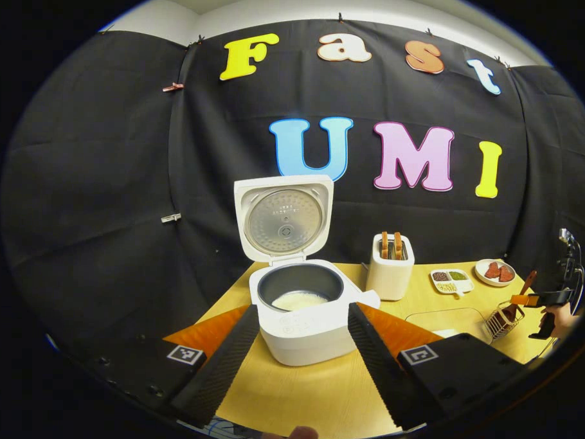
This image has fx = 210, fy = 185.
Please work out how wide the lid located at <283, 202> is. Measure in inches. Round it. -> Approx. 9 in
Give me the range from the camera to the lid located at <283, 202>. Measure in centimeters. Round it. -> Approx. 48 cm
